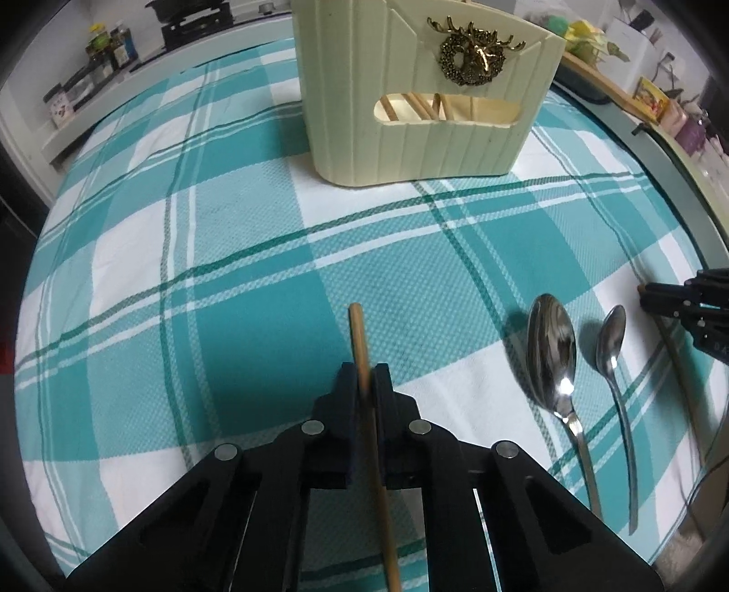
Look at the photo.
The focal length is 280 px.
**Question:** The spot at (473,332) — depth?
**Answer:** 0.133 m

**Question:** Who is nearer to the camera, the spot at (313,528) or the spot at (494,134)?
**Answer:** the spot at (313,528)

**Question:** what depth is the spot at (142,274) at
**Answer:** 0.144 m

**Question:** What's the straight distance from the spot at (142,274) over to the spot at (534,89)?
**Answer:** 0.276 m

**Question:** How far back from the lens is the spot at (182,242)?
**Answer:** 0.154 m

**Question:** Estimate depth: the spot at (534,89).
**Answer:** 0.110 m

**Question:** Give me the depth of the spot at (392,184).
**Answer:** 0.172 m

